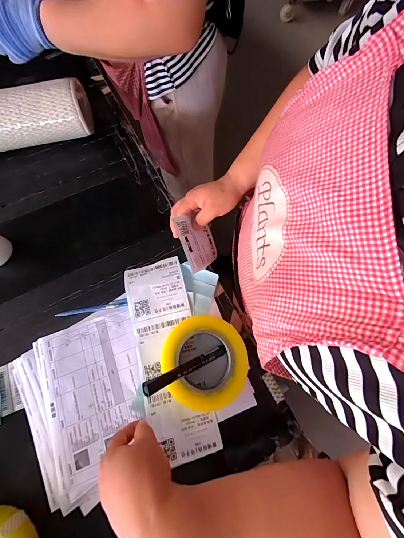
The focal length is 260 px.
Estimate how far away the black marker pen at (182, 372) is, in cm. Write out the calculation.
Edges: (142, 391), (226, 350)
Actual span across the line of sight ≈ 13.2 cm
Span in pixels = sqrt((226 - 142)^2 + (391 - 350)^2) = 93 px
Depth = focal length * actual span / span in pixels = 260 * 13.2 / 93 = 36.9 cm
